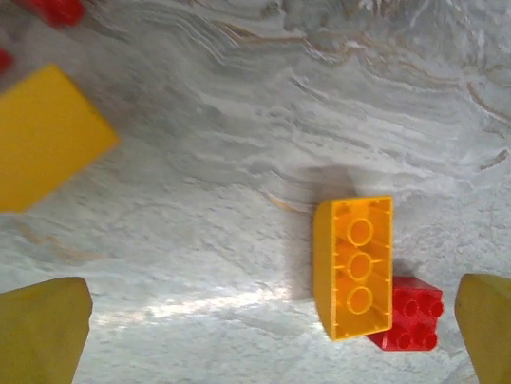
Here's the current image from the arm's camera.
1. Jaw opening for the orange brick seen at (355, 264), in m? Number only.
0.037
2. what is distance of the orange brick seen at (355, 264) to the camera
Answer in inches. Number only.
6.9
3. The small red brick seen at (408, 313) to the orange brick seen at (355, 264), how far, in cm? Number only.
3.8
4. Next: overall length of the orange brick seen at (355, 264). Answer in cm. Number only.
6.5
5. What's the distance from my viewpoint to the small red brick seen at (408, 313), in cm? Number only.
18.1
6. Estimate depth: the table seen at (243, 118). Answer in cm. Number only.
16.9
